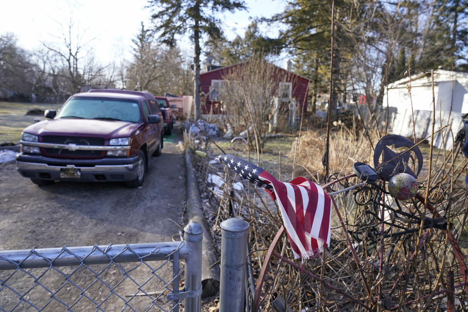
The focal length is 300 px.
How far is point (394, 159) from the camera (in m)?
1.756
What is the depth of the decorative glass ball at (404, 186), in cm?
147.5
